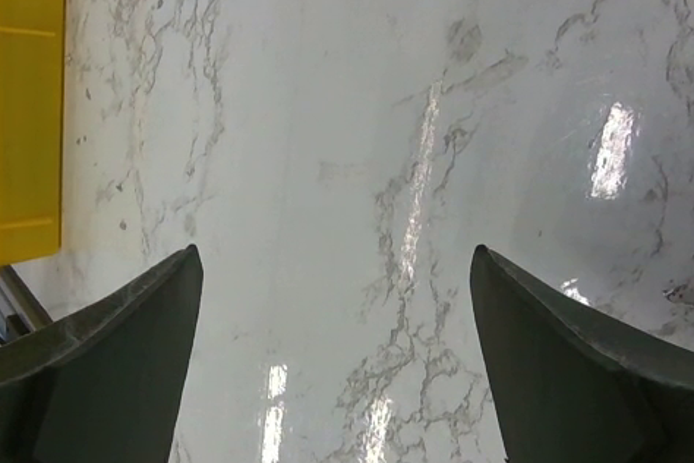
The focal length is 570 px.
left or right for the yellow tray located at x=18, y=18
The answer is left.

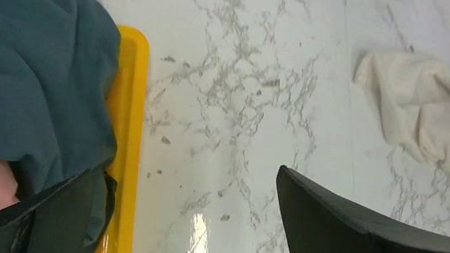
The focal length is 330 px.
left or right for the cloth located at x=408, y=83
The answer is right.

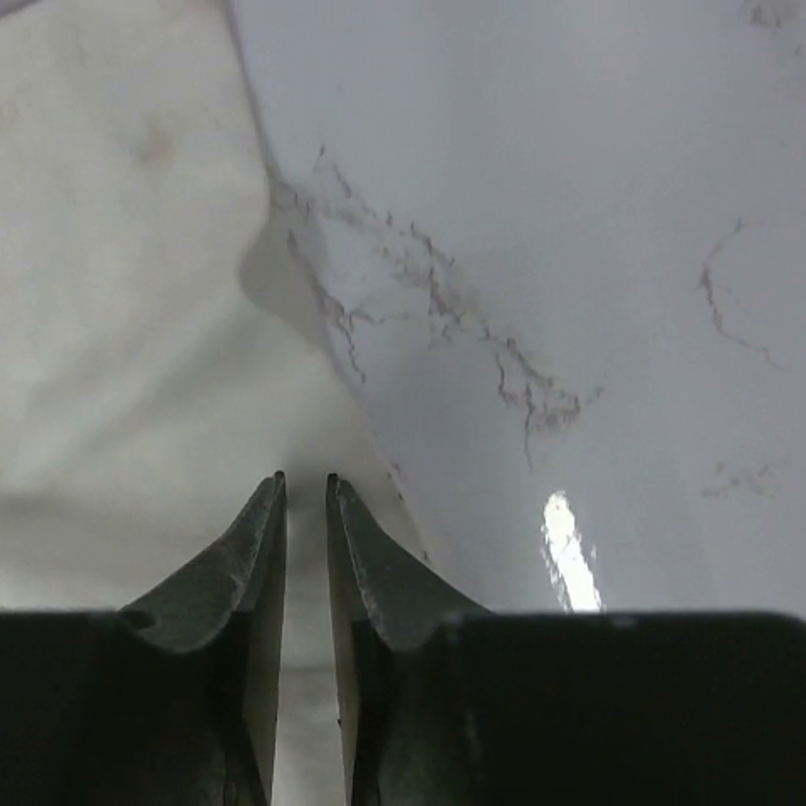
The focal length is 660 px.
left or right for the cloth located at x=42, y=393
The answer is left.

